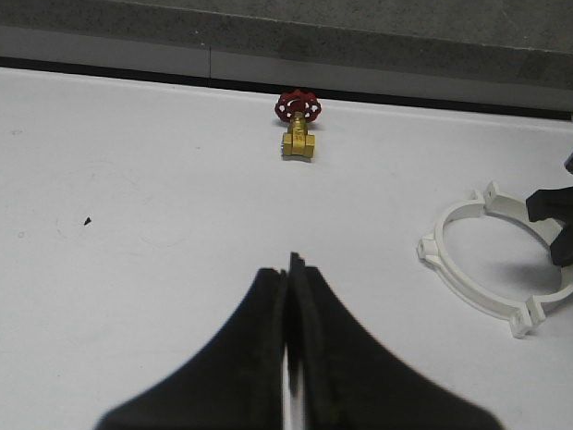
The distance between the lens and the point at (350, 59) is 21 in.
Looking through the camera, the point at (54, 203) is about 16 in away.
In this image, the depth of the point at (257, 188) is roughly 18 in.
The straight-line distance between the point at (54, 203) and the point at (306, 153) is 10 in.
